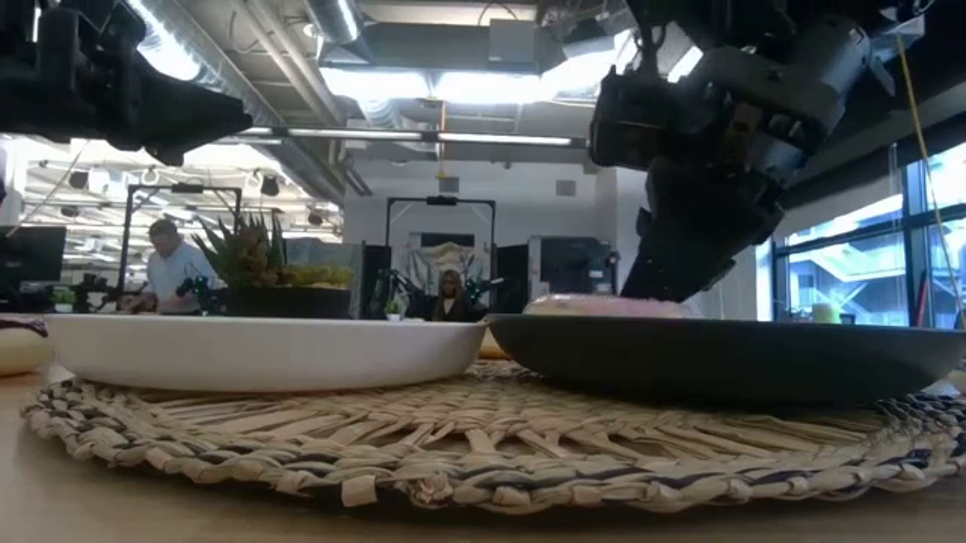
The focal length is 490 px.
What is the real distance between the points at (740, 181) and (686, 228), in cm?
3.2
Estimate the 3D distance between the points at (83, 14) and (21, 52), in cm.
9.7
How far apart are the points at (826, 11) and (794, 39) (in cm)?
2.5
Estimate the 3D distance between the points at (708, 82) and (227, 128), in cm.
38.2
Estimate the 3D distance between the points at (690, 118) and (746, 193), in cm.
5.6
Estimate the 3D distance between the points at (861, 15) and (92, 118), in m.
0.472
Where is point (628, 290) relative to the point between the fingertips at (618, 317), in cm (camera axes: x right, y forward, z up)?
0.3, -0.9, 1.4
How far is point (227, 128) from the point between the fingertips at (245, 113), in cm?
2.5
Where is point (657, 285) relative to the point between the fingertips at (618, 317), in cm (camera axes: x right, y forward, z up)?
1.5, -1.3, 1.7
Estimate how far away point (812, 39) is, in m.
0.258
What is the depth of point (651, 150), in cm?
28.6
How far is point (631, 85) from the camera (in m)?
0.254
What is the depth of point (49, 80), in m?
0.296
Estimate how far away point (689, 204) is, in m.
0.244
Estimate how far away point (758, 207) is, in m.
0.215
